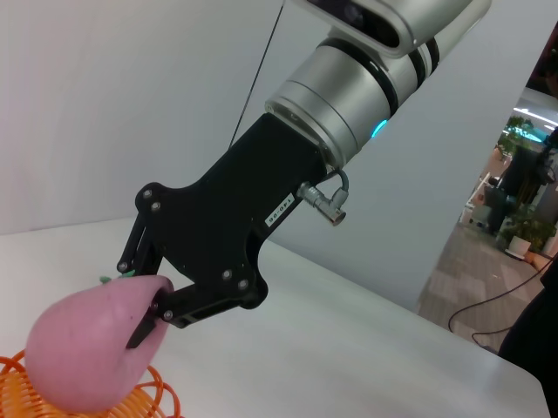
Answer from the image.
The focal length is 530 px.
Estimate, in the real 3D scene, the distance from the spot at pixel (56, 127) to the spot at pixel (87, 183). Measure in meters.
0.094
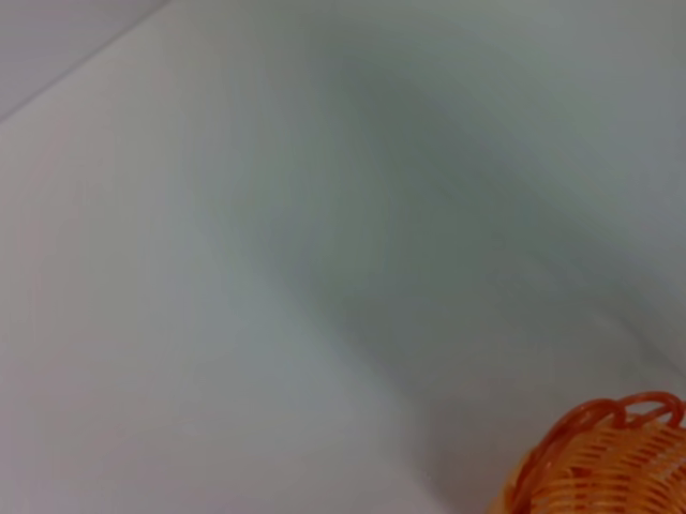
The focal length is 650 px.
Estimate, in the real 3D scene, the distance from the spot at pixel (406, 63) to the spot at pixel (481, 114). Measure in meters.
0.049
